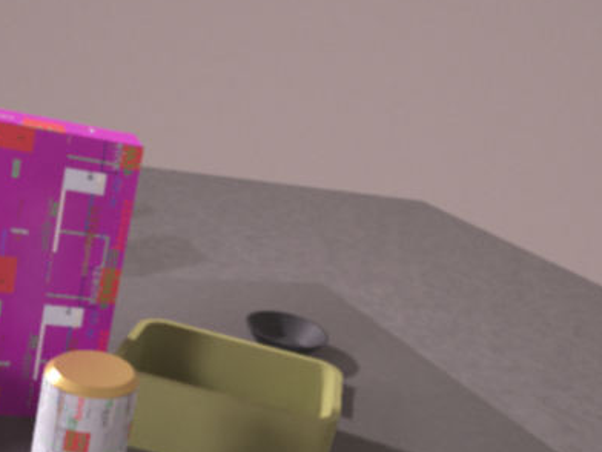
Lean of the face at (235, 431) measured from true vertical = 0 deg
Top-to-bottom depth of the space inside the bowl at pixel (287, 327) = 0.02 m
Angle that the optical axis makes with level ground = 13 deg
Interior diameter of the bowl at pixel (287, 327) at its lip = 0.09 m
